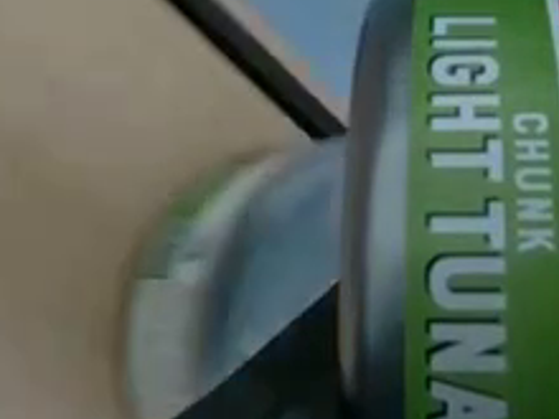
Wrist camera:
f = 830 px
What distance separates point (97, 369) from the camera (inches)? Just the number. 7.1
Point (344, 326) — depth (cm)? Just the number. 7.6
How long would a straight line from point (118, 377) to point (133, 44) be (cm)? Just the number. 7.0
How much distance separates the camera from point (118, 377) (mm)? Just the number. 182
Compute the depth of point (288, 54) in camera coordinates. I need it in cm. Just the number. 21.8
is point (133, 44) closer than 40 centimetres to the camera yes
